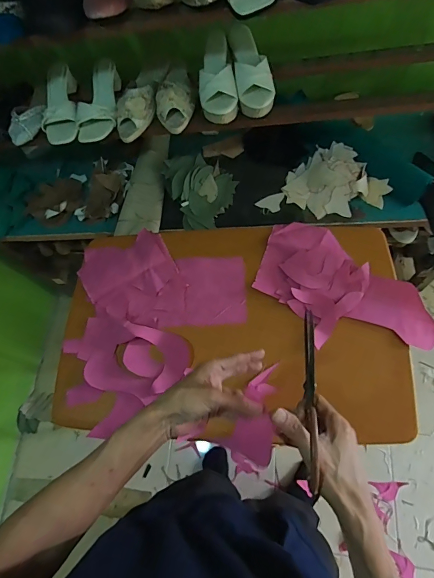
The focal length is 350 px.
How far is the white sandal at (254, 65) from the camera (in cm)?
79.6
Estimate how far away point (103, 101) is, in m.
0.83
